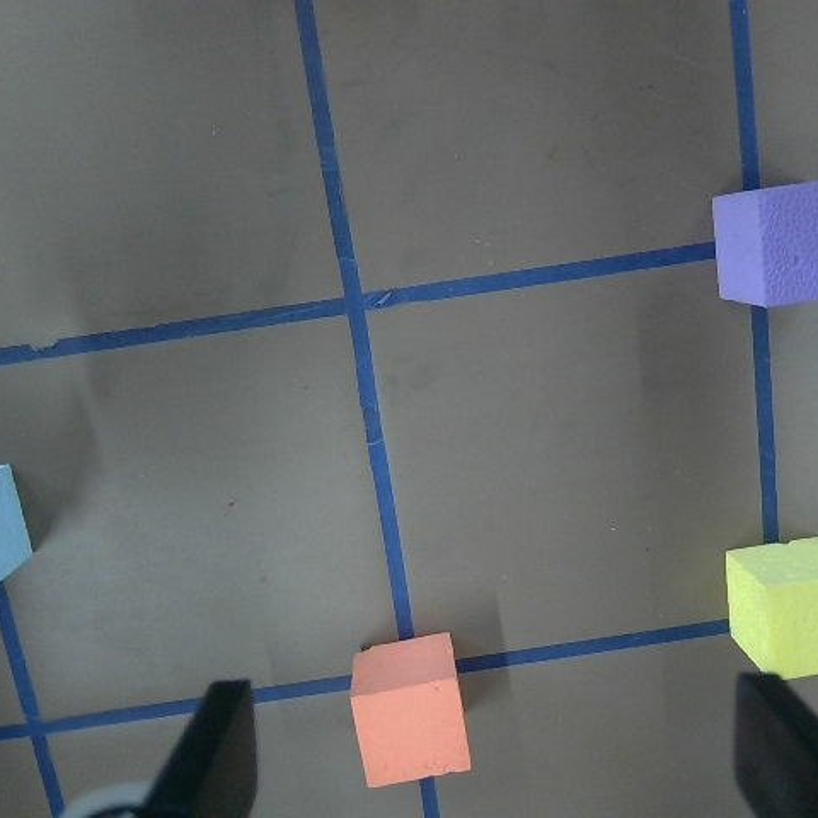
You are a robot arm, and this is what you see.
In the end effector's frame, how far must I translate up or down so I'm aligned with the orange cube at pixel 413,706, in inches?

down: 5.5 in

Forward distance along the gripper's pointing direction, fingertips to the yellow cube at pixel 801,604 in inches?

10.9 in

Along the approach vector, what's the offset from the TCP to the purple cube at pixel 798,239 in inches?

10.0 in

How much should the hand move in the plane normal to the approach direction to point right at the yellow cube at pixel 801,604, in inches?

right: 7.6 in and down: 3.2 in

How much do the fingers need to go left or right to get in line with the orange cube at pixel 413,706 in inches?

left: 0.9 in

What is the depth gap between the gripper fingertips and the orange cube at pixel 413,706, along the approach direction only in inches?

10.7 in

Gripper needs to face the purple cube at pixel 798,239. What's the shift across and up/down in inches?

right: 6.8 in and up: 4.6 in

